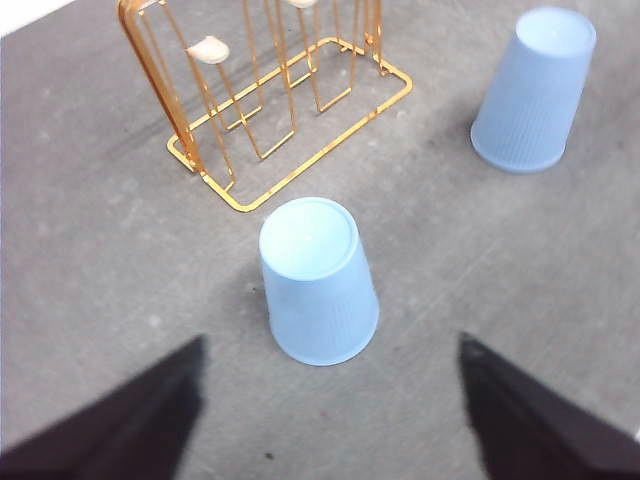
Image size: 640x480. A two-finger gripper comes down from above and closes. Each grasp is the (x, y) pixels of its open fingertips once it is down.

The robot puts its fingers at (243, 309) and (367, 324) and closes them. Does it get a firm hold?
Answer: No

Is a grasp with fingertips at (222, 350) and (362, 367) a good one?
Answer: No

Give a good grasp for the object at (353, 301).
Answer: [[250, 289], [379, 261]]

